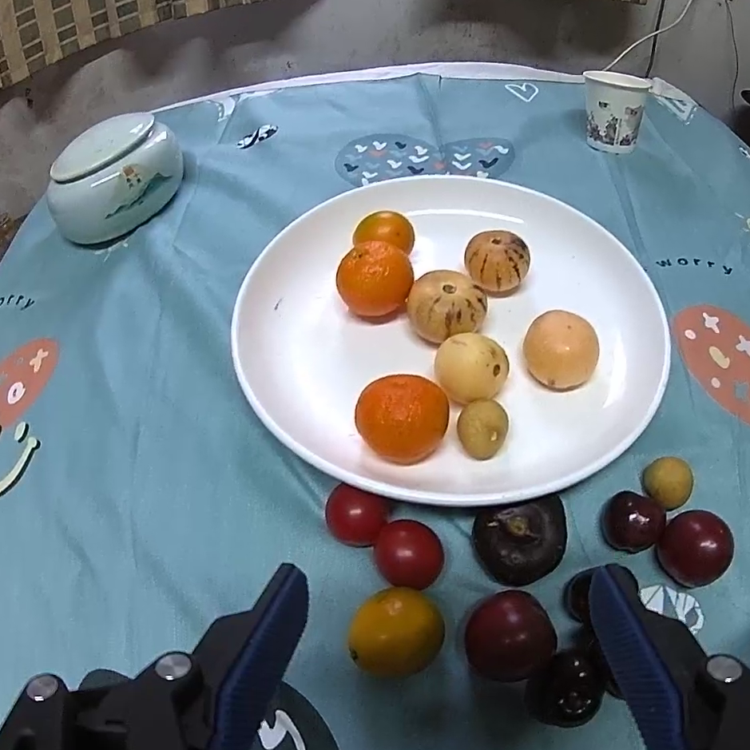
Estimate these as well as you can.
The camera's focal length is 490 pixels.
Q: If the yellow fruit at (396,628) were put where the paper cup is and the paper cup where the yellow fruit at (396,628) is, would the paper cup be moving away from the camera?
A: no
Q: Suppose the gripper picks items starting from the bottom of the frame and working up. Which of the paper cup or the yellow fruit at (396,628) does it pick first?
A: the yellow fruit
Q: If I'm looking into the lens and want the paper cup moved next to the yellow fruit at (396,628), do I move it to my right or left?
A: right
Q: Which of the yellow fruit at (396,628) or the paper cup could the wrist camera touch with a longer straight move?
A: the paper cup
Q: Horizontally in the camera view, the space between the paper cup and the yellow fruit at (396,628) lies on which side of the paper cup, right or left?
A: left
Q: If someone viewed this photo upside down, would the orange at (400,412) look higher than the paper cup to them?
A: yes
